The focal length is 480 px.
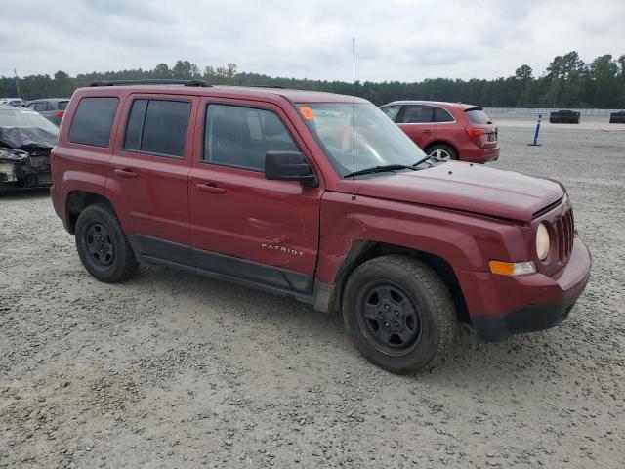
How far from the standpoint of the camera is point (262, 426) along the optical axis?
2.73m

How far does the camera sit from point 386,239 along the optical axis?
3.08m

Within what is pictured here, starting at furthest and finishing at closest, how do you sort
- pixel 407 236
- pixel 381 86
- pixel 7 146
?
1. pixel 381 86
2. pixel 7 146
3. pixel 407 236

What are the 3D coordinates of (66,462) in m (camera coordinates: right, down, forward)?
(-1.26, 1.17, 2.45)

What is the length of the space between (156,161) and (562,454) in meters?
3.58

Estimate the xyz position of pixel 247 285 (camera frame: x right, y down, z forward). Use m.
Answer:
(-0.52, 0.41, 3.83)

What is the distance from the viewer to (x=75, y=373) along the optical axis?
10.6 ft

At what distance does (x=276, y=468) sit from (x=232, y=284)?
254 cm

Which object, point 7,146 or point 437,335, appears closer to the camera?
point 437,335

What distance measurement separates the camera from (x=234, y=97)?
149 inches

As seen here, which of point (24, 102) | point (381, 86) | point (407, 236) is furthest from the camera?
point (381, 86)

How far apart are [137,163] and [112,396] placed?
2.06m

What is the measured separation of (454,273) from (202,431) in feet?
5.75

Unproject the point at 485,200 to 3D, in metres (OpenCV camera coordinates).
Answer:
(1.04, -0.20, 2.87)

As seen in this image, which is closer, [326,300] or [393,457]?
[393,457]

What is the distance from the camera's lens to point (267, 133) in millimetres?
3617

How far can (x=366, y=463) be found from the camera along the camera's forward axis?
246 centimetres

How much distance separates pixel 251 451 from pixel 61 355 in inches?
70.7

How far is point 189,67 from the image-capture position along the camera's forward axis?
47562 mm

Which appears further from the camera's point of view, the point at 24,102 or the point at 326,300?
the point at 24,102

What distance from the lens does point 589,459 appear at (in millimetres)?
2492

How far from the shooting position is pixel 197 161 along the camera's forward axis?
3875mm

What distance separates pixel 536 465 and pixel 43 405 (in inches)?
111
